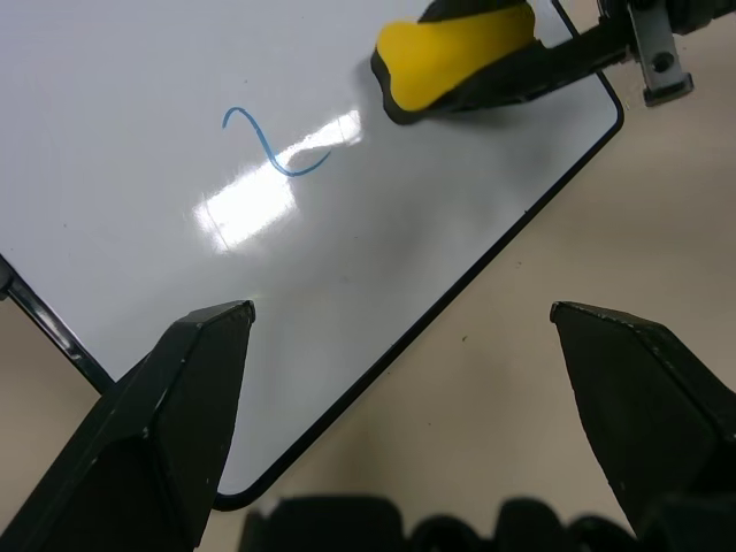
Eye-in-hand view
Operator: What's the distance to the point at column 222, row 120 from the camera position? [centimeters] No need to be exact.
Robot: 16 centimeters
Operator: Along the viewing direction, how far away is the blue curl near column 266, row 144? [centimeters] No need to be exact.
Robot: 16 centimeters
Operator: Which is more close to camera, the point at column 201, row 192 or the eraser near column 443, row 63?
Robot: the point at column 201, row 192
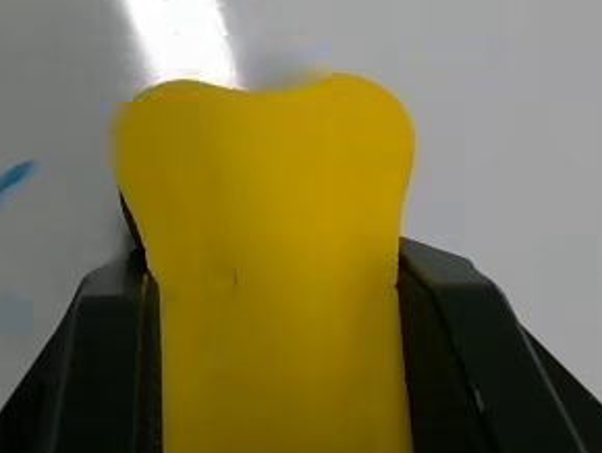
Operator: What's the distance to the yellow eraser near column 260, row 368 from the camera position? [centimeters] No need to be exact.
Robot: 8 centimeters
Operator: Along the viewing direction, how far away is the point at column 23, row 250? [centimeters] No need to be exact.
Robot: 11 centimeters
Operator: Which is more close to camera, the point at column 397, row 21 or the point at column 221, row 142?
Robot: the point at column 221, row 142
